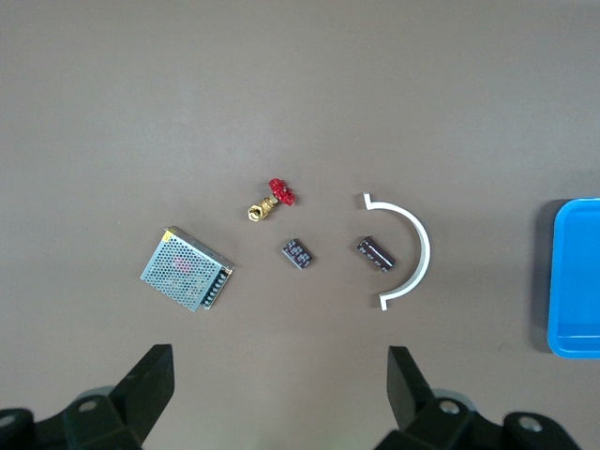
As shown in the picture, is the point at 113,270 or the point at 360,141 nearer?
the point at 360,141

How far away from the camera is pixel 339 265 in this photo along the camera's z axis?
62.7 cm

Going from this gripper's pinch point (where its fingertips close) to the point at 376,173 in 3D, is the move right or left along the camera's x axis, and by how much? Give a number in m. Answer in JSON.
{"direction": "right", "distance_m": 0.131}

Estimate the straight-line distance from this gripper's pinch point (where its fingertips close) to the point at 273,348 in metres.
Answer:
0.52

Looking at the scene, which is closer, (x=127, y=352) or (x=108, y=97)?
(x=108, y=97)

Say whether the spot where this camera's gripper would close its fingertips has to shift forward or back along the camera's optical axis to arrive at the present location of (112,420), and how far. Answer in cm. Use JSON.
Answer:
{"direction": "back", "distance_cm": 6.7}

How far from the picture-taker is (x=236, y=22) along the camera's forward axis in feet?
1.90

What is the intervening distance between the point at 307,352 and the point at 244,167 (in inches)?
13.57

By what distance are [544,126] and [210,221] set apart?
1.861ft

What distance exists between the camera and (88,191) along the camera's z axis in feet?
2.08

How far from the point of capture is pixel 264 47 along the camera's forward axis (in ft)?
1.91

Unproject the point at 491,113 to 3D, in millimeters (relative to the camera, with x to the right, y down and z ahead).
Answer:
(301, -184, 575)

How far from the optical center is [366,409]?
66.2 cm

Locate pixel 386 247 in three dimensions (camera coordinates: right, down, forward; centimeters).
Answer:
(14.2, 3.1, 61.7)

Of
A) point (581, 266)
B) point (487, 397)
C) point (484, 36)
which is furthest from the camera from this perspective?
point (487, 397)

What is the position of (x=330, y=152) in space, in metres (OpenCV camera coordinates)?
(0.045, -0.126, 0.600)

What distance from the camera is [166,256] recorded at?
24.02 inches

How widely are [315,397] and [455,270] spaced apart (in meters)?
0.34

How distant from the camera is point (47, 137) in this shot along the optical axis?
2.051 ft

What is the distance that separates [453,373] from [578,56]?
55.2 centimetres

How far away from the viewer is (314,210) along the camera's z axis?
616 millimetres

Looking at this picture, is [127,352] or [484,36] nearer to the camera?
[484,36]

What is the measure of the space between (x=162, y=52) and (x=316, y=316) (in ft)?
1.69

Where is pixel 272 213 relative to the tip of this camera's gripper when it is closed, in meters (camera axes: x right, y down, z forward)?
(-0.042, -0.089, 0.457)

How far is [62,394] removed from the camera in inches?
27.42

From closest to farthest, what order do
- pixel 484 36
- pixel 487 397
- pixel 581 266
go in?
pixel 484 36 < pixel 581 266 < pixel 487 397

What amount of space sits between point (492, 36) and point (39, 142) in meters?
0.77
